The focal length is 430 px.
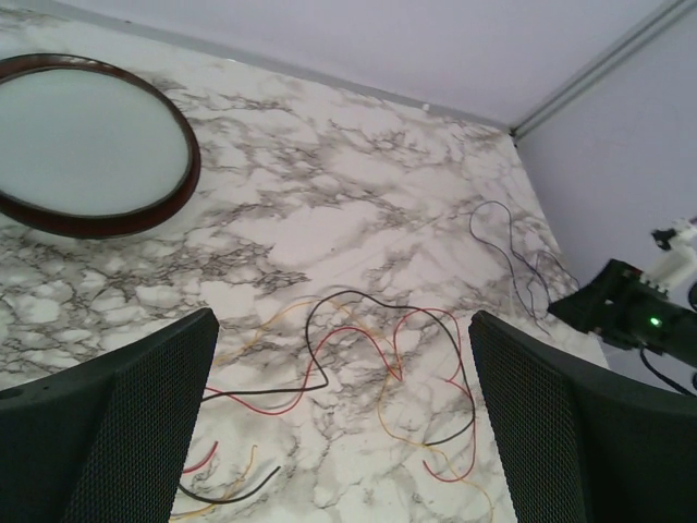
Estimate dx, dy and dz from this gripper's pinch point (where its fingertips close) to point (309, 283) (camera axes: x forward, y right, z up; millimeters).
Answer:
(342, -38, -6)

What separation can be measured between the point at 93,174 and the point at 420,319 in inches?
15.82

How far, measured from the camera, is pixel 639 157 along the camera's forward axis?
774mm

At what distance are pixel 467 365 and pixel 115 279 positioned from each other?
431 mm

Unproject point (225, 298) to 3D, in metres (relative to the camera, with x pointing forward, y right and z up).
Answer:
(0.432, -0.124, -0.035)

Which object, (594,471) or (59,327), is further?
(59,327)

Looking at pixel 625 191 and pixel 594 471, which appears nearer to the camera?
pixel 594 471

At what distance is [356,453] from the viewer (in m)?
0.437

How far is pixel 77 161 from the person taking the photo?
1.272 ft

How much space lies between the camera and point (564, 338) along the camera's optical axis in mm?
708

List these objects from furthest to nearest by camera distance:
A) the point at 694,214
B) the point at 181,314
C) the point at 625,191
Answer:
the point at 625,191 → the point at 694,214 → the point at 181,314

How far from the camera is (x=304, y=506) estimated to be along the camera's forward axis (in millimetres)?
390

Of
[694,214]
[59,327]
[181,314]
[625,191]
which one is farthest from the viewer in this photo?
[625,191]

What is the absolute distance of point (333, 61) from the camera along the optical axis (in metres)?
0.670

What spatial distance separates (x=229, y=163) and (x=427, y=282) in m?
0.302

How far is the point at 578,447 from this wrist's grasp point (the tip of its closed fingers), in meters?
0.088

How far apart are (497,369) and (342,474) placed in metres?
0.352

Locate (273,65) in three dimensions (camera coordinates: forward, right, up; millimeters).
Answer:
(616, -108, 286)

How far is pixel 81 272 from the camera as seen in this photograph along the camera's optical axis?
1.222ft

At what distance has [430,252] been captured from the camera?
621mm

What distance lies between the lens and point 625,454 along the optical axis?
0.217 feet

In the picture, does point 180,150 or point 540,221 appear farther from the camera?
point 540,221

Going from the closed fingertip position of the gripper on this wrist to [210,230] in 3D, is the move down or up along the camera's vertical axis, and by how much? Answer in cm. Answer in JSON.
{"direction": "up", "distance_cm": 5.3}

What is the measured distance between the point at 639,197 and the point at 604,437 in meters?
0.871

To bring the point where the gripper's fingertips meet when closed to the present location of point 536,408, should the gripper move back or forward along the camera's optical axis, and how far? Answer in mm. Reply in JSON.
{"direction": "back", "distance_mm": 53}

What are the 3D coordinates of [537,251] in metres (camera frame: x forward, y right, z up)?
(0.775, 0.345, 0.022)

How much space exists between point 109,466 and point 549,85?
982 millimetres
